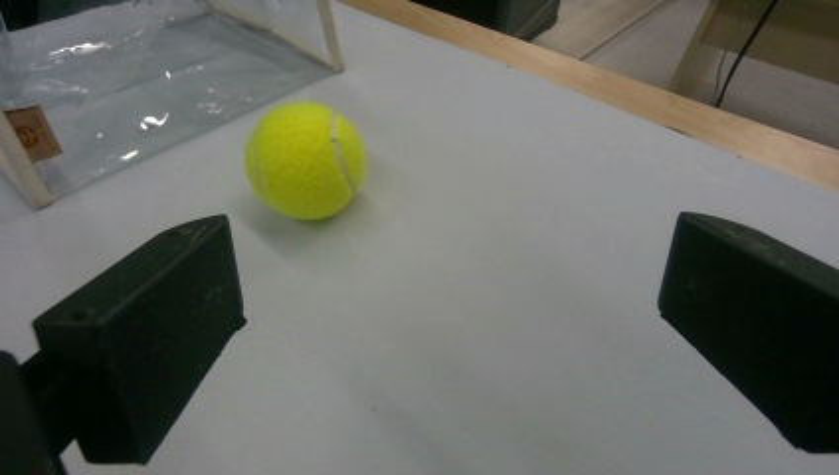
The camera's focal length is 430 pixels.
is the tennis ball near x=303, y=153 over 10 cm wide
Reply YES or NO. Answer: NO.
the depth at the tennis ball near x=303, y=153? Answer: 22.0 cm.
